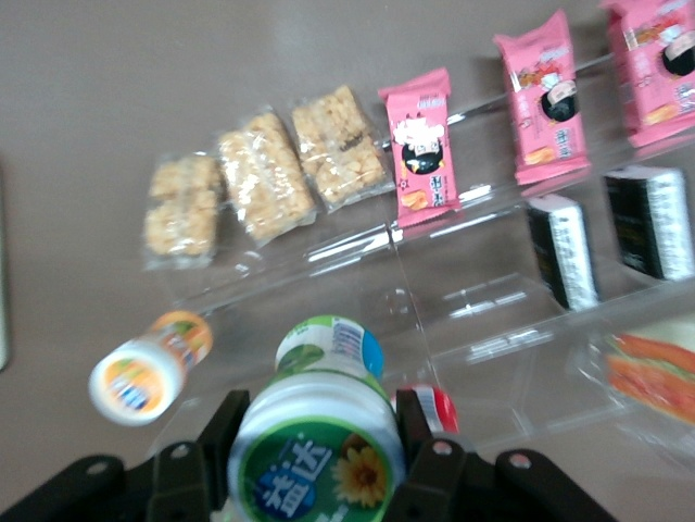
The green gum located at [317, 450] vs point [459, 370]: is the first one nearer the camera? yes
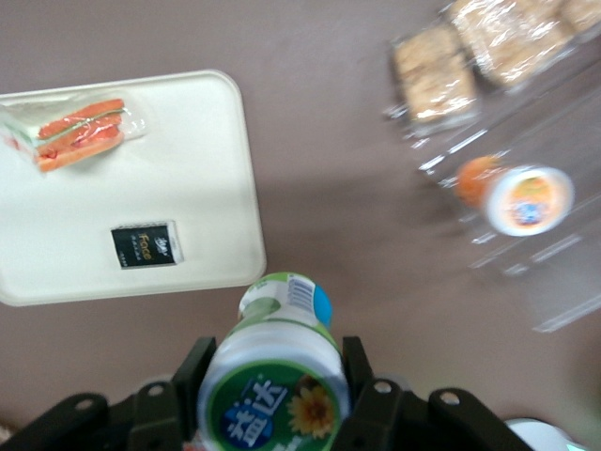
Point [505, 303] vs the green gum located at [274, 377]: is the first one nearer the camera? no
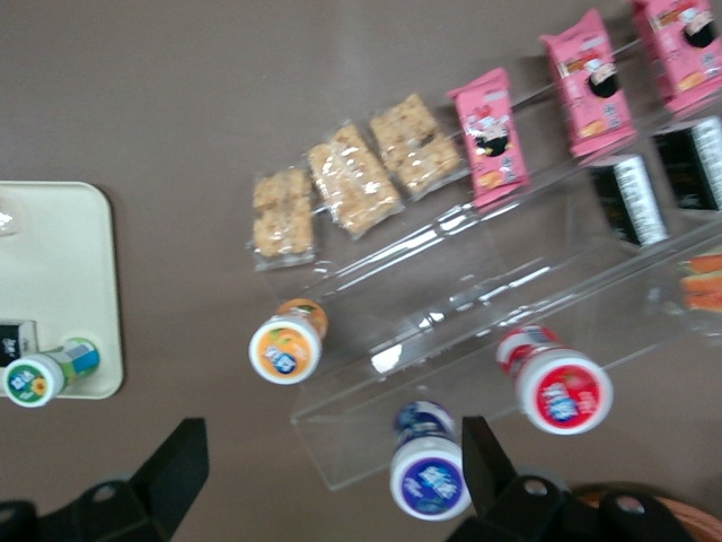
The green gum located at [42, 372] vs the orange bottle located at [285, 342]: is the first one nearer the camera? no
